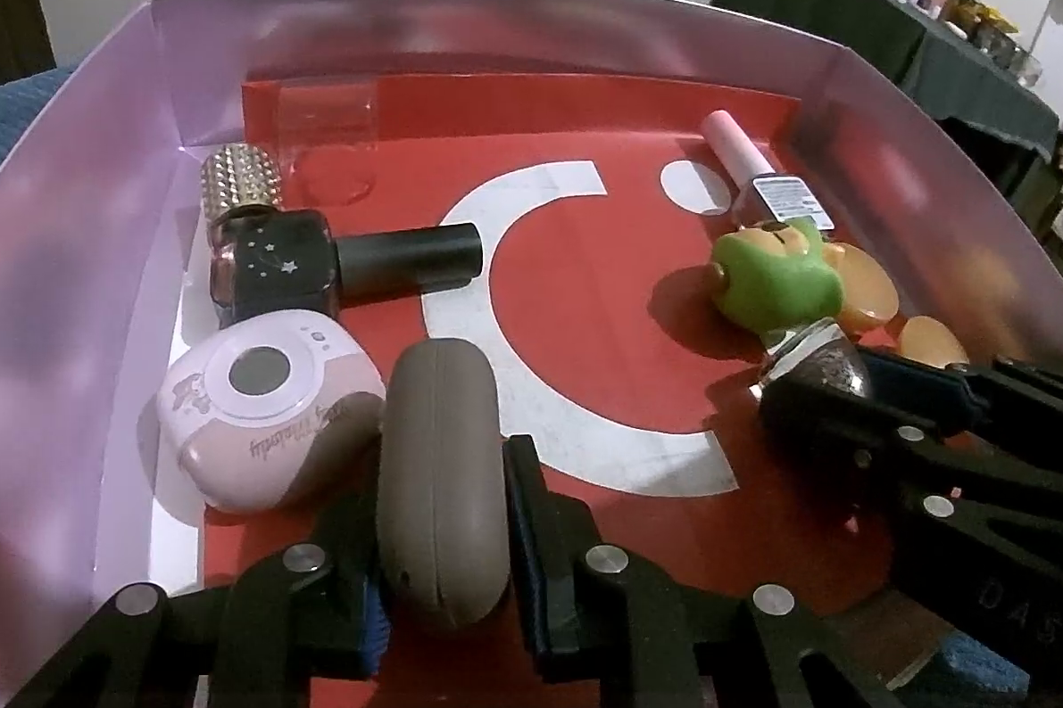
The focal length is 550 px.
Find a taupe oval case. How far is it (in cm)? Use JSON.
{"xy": [444, 494], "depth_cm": 8.0}
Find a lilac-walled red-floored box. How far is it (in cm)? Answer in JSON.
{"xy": [37, 244], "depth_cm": 10.4}
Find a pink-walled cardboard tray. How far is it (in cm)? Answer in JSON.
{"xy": [11, 298], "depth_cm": 9.2}
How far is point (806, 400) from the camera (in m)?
0.122
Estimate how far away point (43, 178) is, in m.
0.106
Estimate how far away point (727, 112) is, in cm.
21.3
